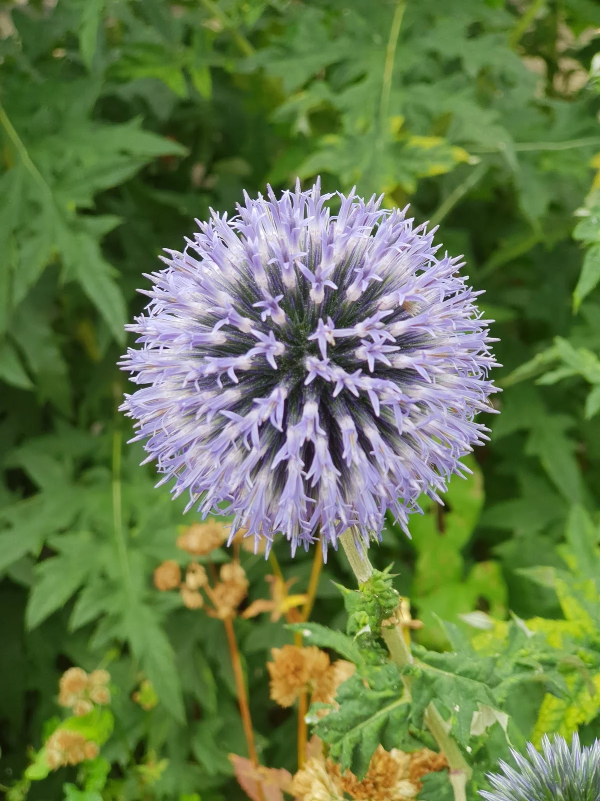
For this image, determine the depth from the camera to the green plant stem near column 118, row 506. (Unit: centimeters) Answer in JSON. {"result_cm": 23.6}
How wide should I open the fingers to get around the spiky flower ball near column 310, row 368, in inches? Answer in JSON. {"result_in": 2.0}
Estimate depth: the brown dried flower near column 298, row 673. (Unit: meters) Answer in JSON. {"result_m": 0.165}
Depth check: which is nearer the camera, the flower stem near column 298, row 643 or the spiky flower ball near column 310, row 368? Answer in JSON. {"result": "spiky flower ball"}
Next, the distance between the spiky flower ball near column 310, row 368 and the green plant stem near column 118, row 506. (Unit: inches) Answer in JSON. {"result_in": 4.1}
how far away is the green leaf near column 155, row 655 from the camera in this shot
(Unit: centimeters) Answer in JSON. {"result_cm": 20.8}
